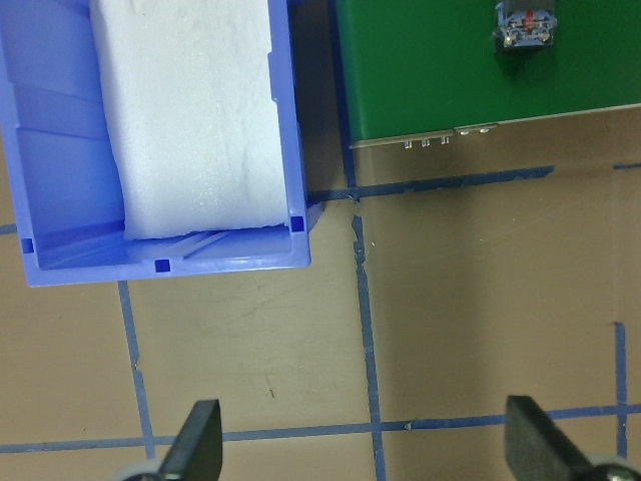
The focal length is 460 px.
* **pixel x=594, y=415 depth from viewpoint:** 45.7 centimeters
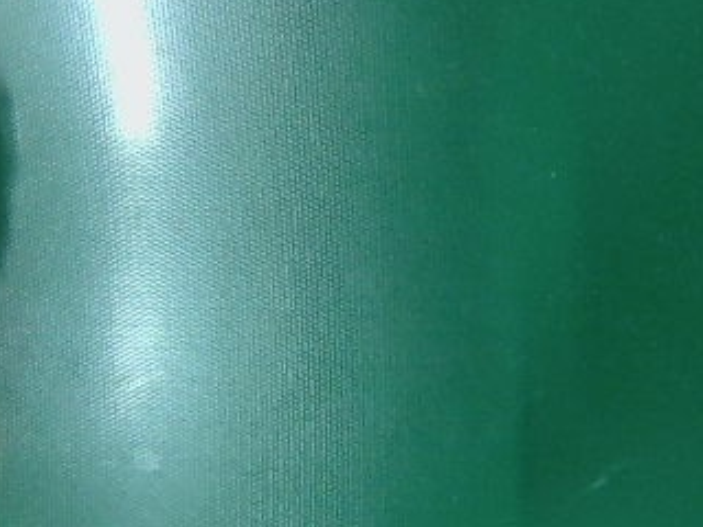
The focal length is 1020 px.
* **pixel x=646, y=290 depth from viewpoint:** 18.6 centimeters
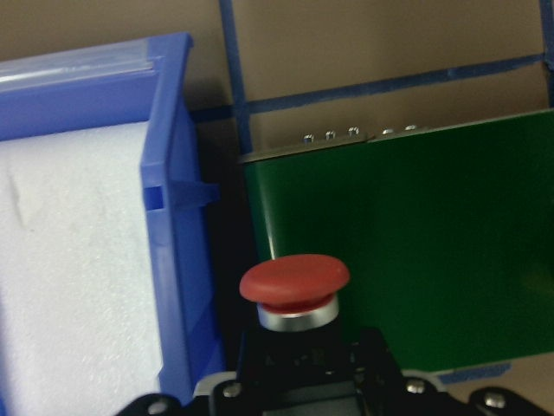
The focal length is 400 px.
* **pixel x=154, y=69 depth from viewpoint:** 23.4 centimeters
